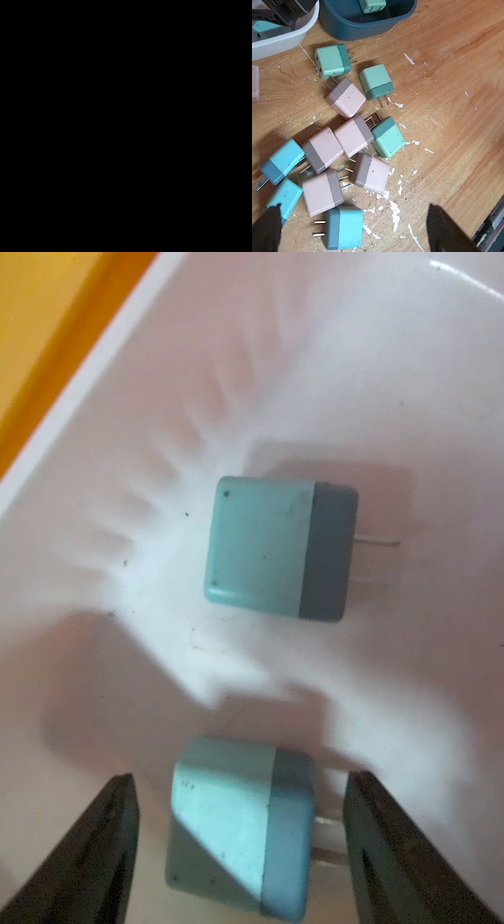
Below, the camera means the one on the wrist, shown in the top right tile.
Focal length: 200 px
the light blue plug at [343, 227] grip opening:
4.9 centimetres.
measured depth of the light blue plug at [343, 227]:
24.5 centimetres.
